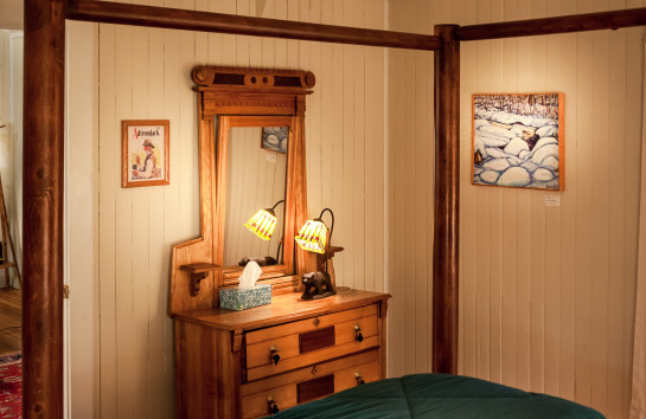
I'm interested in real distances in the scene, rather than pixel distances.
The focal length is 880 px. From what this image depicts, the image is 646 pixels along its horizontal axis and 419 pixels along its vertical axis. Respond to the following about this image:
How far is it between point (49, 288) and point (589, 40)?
294 cm

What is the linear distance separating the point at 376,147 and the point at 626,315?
1707mm

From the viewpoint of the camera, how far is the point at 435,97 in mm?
3226

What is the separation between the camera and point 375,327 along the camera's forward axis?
4.52m

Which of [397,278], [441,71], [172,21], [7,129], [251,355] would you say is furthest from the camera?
[7,129]

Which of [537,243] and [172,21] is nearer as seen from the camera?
[172,21]

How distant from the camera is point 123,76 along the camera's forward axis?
12.7 ft

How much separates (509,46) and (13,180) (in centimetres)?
576

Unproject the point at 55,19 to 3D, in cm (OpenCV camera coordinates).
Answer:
(-70, -50, 234)

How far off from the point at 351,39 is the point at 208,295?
1.71 metres

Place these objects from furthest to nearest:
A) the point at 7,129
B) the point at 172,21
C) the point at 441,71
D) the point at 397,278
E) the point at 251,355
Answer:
1. the point at 7,129
2. the point at 397,278
3. the point at 251,355
4. the point at 441,71
5. the point at 172,21

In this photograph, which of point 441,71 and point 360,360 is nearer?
point 441,71

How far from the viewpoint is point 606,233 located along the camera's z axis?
4.19 m

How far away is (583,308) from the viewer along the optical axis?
4.29 m

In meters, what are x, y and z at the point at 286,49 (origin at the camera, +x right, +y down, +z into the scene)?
(-0.19, -0.83, 4.58)

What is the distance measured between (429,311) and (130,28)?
2265 millimetres

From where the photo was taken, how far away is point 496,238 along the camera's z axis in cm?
461

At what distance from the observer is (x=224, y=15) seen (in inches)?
102

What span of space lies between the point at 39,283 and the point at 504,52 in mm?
2968

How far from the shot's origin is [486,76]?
15.2ft

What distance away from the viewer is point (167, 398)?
13.5ft

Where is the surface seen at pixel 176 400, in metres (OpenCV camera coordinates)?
(-0.69, 0.90, 4.12)

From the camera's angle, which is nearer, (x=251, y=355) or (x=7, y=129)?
(x=251, y=355)
